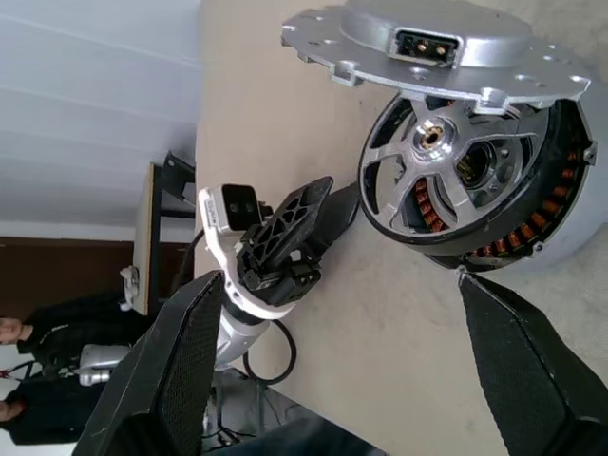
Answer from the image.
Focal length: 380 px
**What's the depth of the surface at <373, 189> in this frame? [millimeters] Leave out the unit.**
165

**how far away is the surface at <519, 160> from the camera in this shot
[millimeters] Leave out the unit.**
126

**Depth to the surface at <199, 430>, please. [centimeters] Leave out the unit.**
7.6

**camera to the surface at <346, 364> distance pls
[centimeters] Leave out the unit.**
26.9

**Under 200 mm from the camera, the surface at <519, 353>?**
Yes

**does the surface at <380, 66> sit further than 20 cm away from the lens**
No

